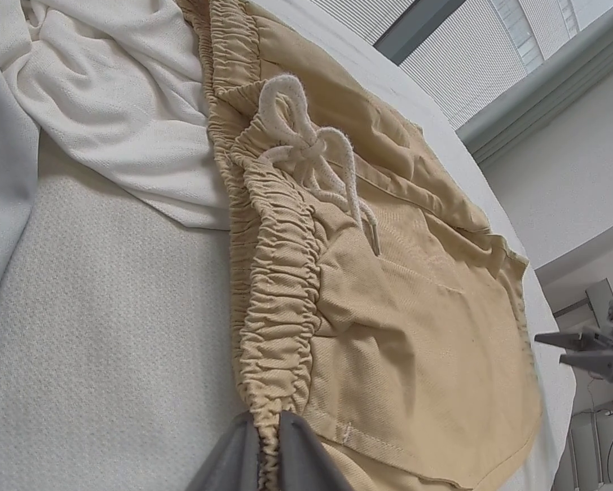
How far is the spot at <391, 302> from where the picture was taken? Give it in mm. Return JSON.
Answer:
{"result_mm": 136}
How far is the spot at <397, 143> from where the picture was taken? Give it in mm. Return JSON.
Answer:
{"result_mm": 243}
How far is the spot at <437, 53> from where the picture was taken? Give it in mm. Return JSON.
Answer:
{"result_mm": 1229}
How far is the spot at <244, 102> from where the picture was taken? Give it in mm. Return JSON.
Answer:
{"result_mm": 139}
How far is the spot at <466, 474> from where the picture was taken? Give it in mm. Return JSON.
Answer:
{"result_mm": 147}
How far is the spot at <161, 297> from where the picture was taken? Give it in mm. Return JSON.
Answer:
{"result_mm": 94}
How much is the distance from the spot at <361, 114> to the spot at <244, 102>? Give it in mm. Return JSON.
Answer:
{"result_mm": 88}
